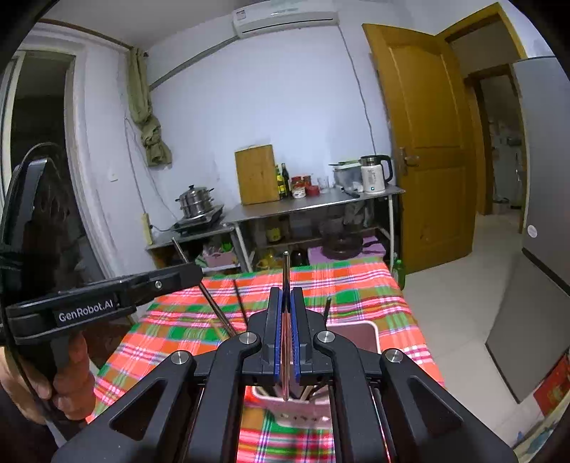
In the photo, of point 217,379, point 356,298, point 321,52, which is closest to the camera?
point 217,379

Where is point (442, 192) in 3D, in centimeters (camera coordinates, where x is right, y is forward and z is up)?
(117.9, 128.7, 34.8)

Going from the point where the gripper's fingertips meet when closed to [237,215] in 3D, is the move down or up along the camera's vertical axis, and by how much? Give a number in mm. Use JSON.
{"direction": "up", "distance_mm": 196}

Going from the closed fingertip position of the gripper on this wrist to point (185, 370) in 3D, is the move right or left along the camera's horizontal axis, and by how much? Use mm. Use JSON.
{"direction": "left", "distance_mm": 33}

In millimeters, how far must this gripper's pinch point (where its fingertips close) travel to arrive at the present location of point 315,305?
383

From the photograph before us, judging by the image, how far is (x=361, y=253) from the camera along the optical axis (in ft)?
4.640

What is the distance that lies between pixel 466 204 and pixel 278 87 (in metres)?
1.784

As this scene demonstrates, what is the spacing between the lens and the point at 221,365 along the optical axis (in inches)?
2.45

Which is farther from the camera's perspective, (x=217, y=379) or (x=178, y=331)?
(x=178, y=331)

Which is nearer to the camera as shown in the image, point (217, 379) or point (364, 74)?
point (217, 379)

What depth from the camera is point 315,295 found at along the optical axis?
53.0cm

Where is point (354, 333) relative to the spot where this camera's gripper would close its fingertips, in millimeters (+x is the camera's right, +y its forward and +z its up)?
(89, 119, -82)

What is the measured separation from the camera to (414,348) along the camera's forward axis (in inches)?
11.79

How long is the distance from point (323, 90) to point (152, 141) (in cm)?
142.2

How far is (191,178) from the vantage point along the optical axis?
5.553 ft

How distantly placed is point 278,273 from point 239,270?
84.9cm

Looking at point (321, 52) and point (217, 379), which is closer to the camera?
point (217, 379)

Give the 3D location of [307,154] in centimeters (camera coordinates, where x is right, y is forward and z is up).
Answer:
(19.1, 158.8, 64.4)

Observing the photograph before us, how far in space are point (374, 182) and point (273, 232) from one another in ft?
2.706

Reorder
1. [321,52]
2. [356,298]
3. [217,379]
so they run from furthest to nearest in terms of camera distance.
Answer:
[321,52] → [356,298] → [217,379]

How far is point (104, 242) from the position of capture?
1058mm

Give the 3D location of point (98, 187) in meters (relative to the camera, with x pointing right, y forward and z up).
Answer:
(-1.164, 0.996, 0.326)

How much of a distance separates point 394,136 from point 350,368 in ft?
4.988

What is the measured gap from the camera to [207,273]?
1442 mm

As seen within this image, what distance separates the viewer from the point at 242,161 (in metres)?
1.614

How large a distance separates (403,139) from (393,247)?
0.737 meters

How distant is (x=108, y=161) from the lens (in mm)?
1056
